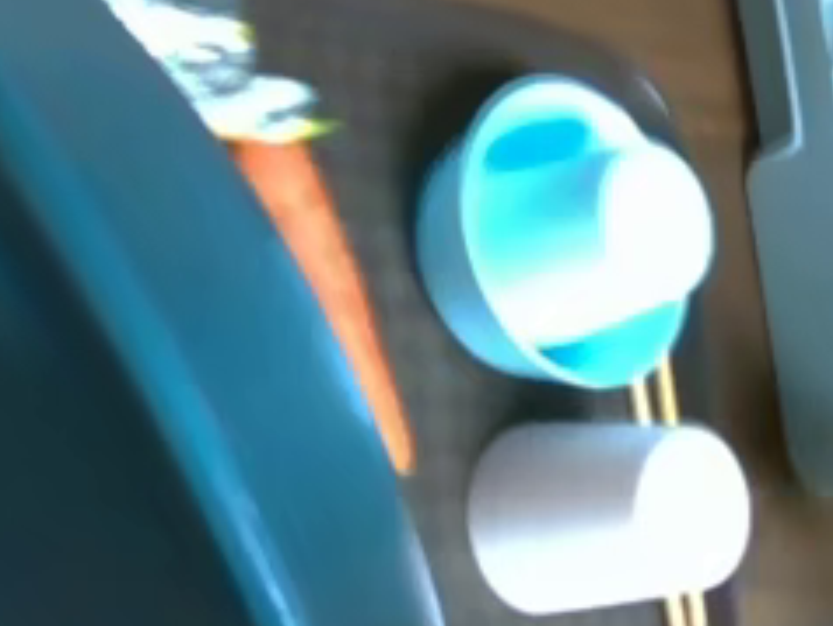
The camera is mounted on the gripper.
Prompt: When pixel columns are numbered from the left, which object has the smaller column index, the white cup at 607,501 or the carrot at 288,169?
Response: The carrot

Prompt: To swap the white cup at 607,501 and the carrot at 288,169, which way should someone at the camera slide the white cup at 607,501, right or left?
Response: Left

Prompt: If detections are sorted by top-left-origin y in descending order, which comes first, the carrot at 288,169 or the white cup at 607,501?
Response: The white cup

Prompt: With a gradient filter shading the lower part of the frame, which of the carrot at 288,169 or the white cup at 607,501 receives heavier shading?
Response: The white cup

